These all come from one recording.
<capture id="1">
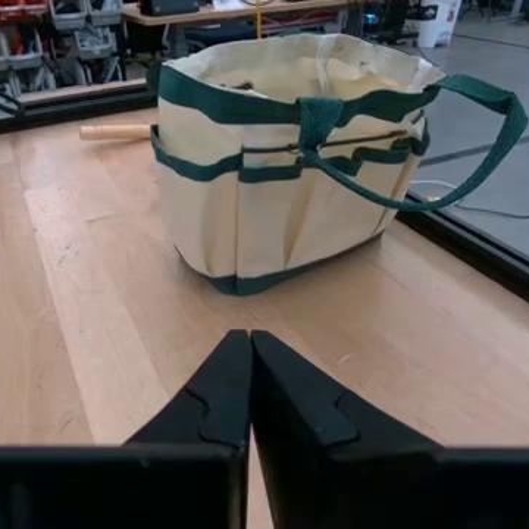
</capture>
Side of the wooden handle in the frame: left.
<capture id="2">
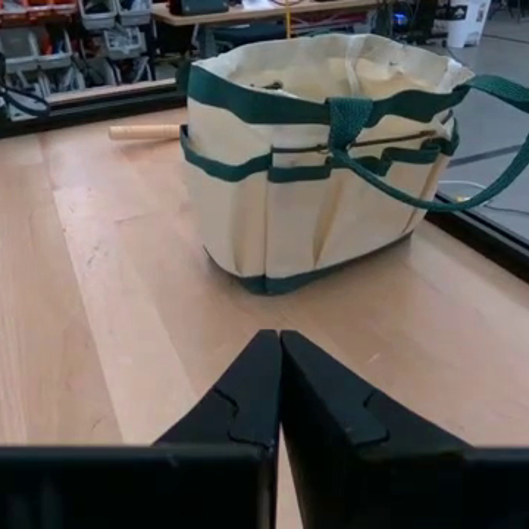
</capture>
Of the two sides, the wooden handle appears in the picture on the left.
